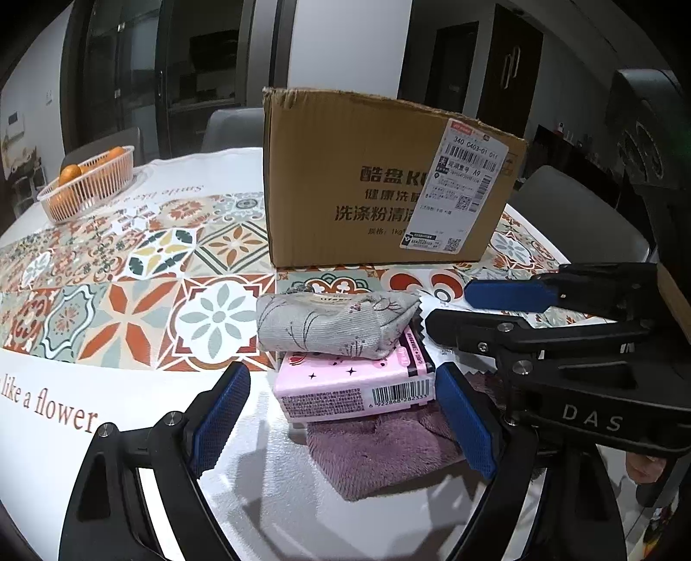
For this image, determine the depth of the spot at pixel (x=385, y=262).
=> 251 mm
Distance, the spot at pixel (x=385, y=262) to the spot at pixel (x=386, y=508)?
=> 206 mm
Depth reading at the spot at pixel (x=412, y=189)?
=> 197 mm
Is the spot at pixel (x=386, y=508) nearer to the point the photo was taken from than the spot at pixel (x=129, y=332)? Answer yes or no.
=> Yes
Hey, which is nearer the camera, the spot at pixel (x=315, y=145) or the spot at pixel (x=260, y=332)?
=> The spot at pixel (x=260, y=332)
